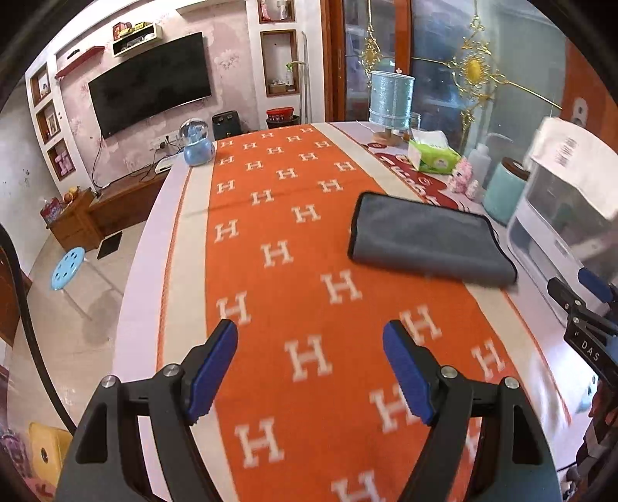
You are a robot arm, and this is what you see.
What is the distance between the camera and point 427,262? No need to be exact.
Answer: 316 millimetres.
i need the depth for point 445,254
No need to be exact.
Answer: 322 millimetres.
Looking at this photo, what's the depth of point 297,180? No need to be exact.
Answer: 523 millimetres.
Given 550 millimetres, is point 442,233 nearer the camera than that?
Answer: Yes.
